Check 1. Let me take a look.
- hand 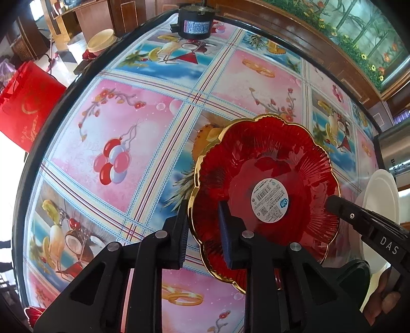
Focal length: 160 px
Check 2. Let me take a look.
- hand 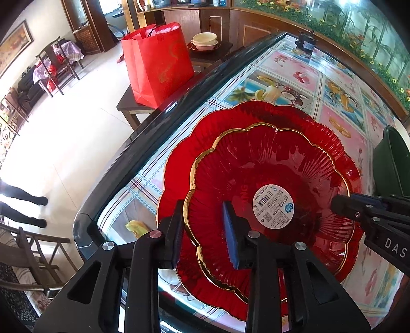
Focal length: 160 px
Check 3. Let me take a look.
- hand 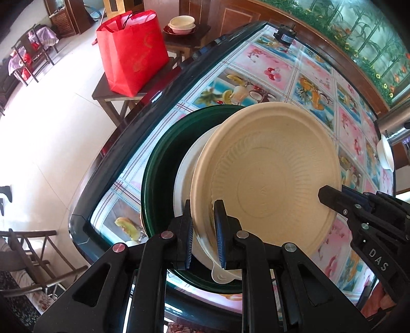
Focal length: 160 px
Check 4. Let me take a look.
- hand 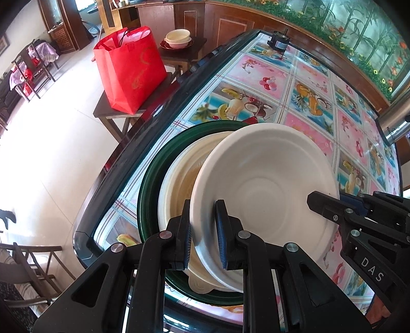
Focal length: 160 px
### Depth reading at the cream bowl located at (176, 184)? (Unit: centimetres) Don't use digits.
Twelve centimetres.

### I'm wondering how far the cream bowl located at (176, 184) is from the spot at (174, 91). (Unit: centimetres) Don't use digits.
Twenty centimetres.

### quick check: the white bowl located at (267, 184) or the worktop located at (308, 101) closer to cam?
The white bowl.

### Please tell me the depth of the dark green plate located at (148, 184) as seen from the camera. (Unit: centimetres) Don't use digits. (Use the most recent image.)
Twelve centimetres.

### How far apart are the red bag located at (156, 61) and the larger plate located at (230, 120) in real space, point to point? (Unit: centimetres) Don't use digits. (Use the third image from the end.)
Forty-two centimetres.

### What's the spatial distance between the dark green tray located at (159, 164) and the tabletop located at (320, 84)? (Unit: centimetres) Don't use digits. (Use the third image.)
Forty-five centimetres.

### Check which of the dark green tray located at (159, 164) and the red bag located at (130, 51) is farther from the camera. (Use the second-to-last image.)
The red bag.

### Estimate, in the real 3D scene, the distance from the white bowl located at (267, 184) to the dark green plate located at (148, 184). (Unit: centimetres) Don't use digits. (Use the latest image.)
Eleven centimetres.

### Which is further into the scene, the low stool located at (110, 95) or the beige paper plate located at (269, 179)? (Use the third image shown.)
The low stool.

